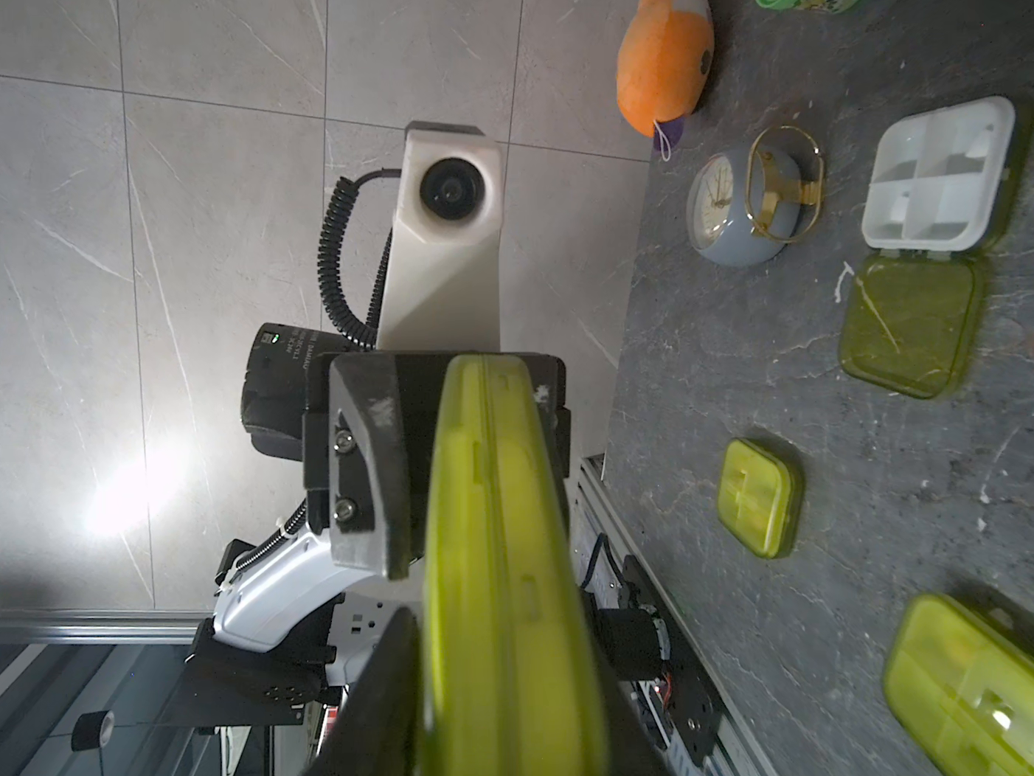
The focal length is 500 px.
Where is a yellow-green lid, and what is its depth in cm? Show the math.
Pixel: (757, 491)
Edges: (717, 493), (795, 503)
Apparent size = sqrt((795 - 717)^2 + (503 - 493)^2) = 79 px
True size: about 6.2 cm
Depth = focal length * true size / apparent size = 500 * 6.2 / 79 = 39.2 cm
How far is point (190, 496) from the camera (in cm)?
74.9
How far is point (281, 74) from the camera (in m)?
0.648
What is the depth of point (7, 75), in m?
0.614
